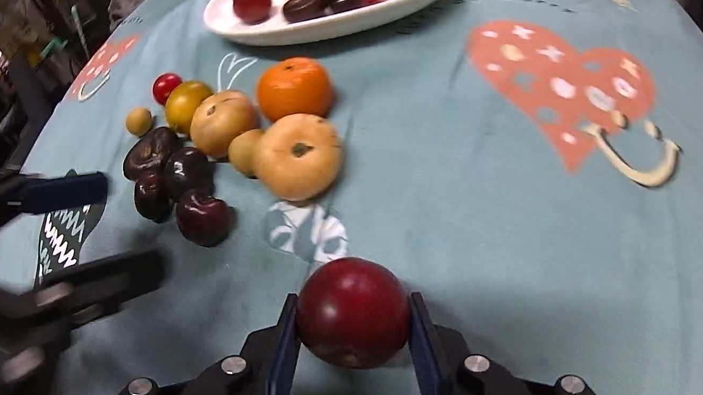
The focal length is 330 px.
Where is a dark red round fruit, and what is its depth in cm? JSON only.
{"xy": [353, 327], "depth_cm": 9.5}
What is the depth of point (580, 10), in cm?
20.0
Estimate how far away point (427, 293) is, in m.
0.140
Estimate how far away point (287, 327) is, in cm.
9.7
